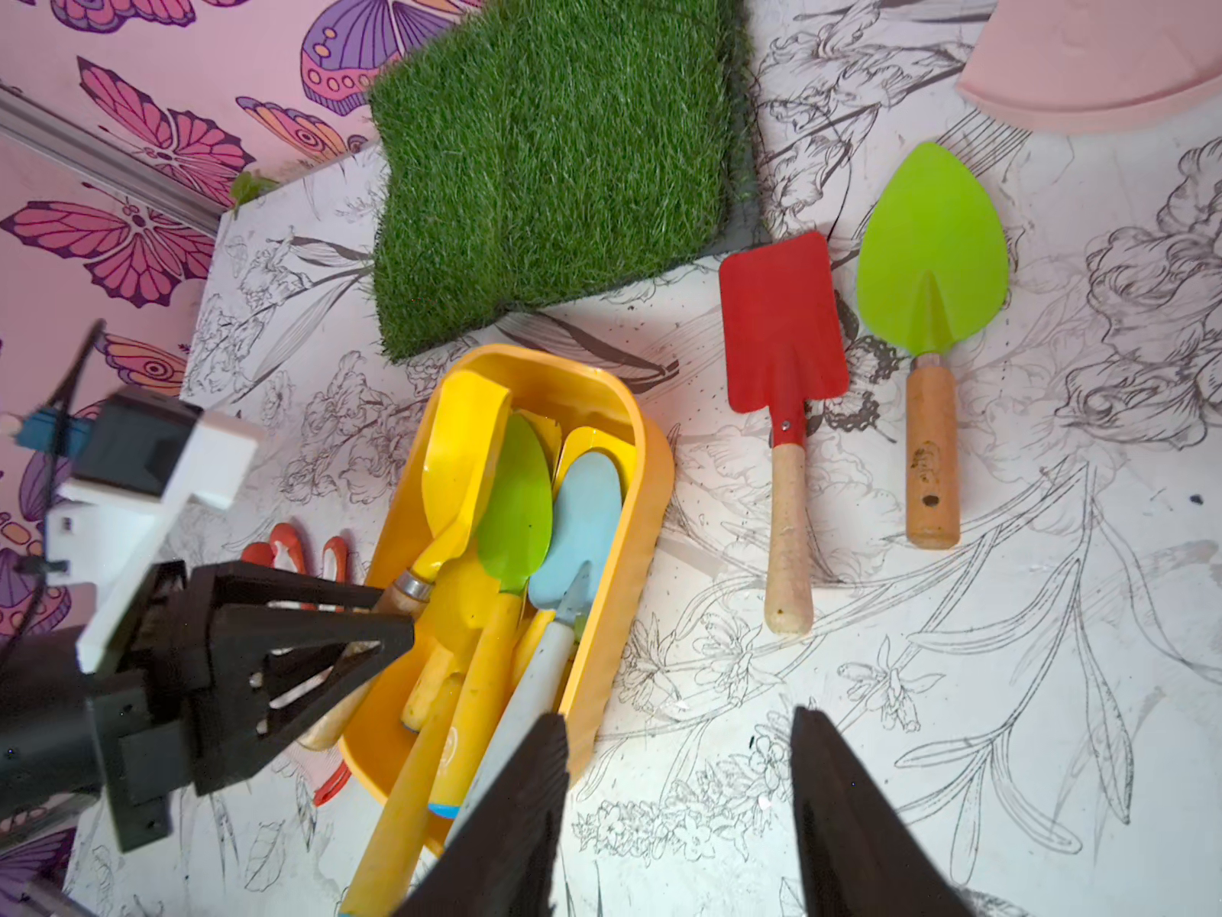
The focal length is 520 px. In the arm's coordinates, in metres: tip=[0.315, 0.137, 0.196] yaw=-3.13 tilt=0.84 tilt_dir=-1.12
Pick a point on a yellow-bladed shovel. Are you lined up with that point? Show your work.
Yellow-bladed shovel: at (457, 461)
Going straight down, the gripper lands at: (837, 658)
Gap right in the image ≈ -0.186 m
Gap up in the image ≈ 0.093 m
Image right, in the arm's axes = (cos(yaw), sin(yaw)) = (cos(-3.13), sin(-3.13)) = (-1.000, -0.012)
Image up, in the arm's axes = (-sin(yaw), cos(yaw)) = (0.012, -1.000)
Move = gap right × image right + gap up × image up = -0.186 × (-1.000, -0.012) + 0.093 × (0.012, -1.000) = (0.187, -0.091) m
Goal = tip + move = (0.315, 0.137) + (0.187, -0.091) = (0.502, 0.046) m
Length of the move = √(0.187² + (-0.091)²) = 0.208 m
Lined up (within 0.02 m)? 0.208 ≥ 0.02, so no
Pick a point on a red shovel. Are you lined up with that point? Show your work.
Red shovel: at (783, 334)
Going straight down, the gripper lands at: (837, 658)
Gap right in the image ≈ -0.016 m
Gap up in the image ≈ 0.162 m
Image right, in the arm's axes = (cos(yaw), sin(yaw)) = (cos(-3.13), sin(-3.13)) = (-1.000, -0.012)
Image up, in the arm's axes = (-sin(yaw), cos(yaw)) = (0.012, -1.000)
Move = gap right × image right + gap up × image up = -0.016 × (-1.000, -0.012) + 0.162 × (0.012, -1.000) = (0.018, -0.162) m
Goal = tip + move = (0.315, 0.137) + (0.018, -0.162) = (0.333, -0.025) m
Length of the move = √(0.018² + (-0.162)²) = 0.163 m
Lined up (within 0.02 m)? 0.163 ≥ 0.02, so no
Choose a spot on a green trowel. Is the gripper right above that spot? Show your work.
Green trowel: at (930, 254)
Going straight down, the gripper lands at: (837, 658)
Gap right in the image ≈ 0.062 m
Gap up in the image ≈ 0.189 m
Image right, in the arm's axes = (cos(yaw), sin(yaw)) = (cos(-3.13), sin(-3.13)) = (-1.000, -0.012)
Image up, in the arm's axes = (-sin(yaw), cos(yaw)) = (0.012, -1.000)
Move = gap right × image right + gap up × image up = 0.062 × (-1.000, -0.012) + 0.189 × (0.012, -1.000) = (-0.060, -0.190) m
Goal = tip + move = (0.315, 0.137) + (-0.060, -0.190) = (0.255, -0.053) m
Length of the move = √((-0.060)² + (-0.190)²) = 0.199 m
Lined up (within 0.02 m)? 0.199 ≥ 0.02, so no
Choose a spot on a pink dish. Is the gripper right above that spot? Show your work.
Pink dish: at (1110, 55)
Going straight down, the gripper lands at: (837, 658)
Gap right in the image ≈ 0.153 m
Gap up in the image ≈ 0.273 m
Image right, in the arm's axes = (cos(yaw), sin(yaw)) = (cos(-3.13), sin(-3.13)) = (-1.000, -0.012)
Image up, in the arm's axes = (-sin(yaw), cos(yaw)) = (0.012, -1.000)
Move = gap right × image right + gap up × image up = 0.153 × (-1.000, -0.012) + 0.273 × (0.012, -1.000) = (-0.150, -0.275) m
Goal = tip + move = (0.315, 0.137) + (-0.150, -0.275) = (0.165, -0.138) m
Length of the move = √((-0.150)² + (-0.275)²) = 0.313 m
Lined up (within 0.02 m)? 0.313 ≥ 0.02, so no
